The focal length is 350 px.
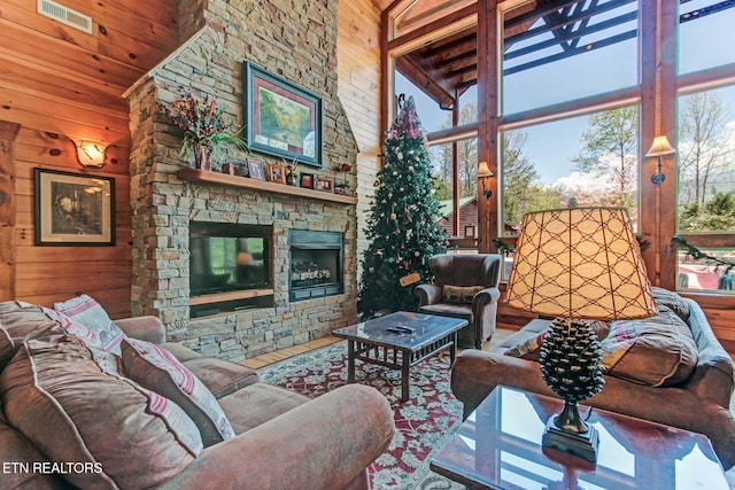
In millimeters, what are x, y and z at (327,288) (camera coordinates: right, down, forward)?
(-519, 571, 4523)

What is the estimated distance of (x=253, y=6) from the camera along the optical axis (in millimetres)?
3750

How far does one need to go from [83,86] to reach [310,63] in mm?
2444

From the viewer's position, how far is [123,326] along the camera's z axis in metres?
2.16

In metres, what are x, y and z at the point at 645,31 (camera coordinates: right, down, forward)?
(3.31, -2.54, 4.10)

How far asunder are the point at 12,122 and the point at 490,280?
4672mm

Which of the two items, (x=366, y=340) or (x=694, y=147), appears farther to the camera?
(x=694, y=147)

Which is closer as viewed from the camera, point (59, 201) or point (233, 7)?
point (59, 201)

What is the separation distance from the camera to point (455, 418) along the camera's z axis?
87.7 inches

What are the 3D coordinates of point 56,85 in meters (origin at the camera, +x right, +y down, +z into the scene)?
(-2.66, -1.37, 2.96)

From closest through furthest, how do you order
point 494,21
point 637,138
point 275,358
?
point 275,358, point 637,138, point 494,21

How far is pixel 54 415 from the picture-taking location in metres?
0.68

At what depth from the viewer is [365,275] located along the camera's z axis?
5.01 metres

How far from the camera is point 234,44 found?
11.8 feet

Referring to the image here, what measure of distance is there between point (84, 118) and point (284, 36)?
7.51ft

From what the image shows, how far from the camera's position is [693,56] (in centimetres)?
392

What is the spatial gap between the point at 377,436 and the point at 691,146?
495 centimetres

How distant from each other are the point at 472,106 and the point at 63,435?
5.93m

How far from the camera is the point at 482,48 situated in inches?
203

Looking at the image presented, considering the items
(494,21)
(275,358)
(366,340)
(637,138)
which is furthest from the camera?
(494,21)

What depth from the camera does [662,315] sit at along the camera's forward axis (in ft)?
5.72

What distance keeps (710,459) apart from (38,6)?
16.0 ft
